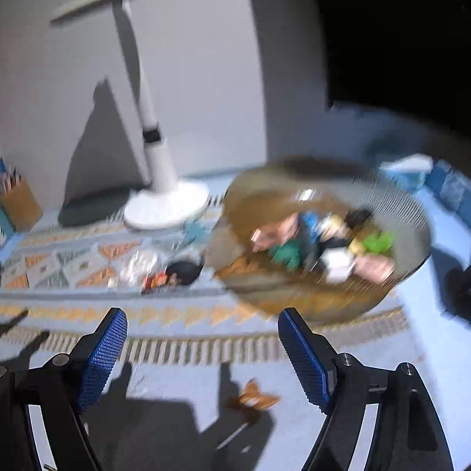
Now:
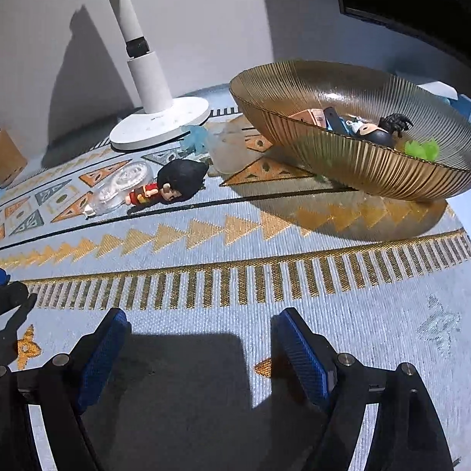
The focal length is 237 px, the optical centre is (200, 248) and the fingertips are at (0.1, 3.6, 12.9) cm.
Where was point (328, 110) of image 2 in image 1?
[303, 214]
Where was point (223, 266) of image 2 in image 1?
[210, 339]
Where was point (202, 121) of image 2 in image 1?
[202, 212]
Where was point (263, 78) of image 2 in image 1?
[252, 188]
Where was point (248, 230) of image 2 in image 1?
[228, 315]
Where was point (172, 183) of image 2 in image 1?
[177, 274]
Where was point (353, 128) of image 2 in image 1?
[318, 232]
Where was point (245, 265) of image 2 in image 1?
[224, 339]
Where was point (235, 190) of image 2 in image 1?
[223, 280]
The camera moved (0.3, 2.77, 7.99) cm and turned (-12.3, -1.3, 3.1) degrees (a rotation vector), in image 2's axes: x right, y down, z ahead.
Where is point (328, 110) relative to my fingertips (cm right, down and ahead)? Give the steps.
In image 1: (303, 214)
Lens distortion: too large to triangulate
Depth ≈ 16.9 cm
Right of the camera ≈ 12.0 cm
Down from the camera ≈ -12.8 cm
Offset = (right, down, depth) − fingertips = (12.0, -12.8, 16.9) − (0.1, 3.6, 12.9) = (11.9, -16.4, 4.0) cm
Between the fingers? no
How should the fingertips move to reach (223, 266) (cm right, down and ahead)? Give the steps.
In image 1: (210, 339)
Lens distortion: too large to triangulate
Depth ≈ 15.0 cm
Right of the camera = (x − centre x) × depth ÷ focal length = (223 − 200) × 15.0 ÷ 237 = 1.5 cm
Down from the camera = (y − centre y) × depth ÷ focal length = (266 − 248) × 15.0 ÷ 237 = 1.1 cm
Offset = (right, down, depth) − fingertips = (1.5, 1.1, 15.0) − (0.1, 3.6, 12.9) = (1.4, -2.5, 2.1) cm
Between the fingers? no
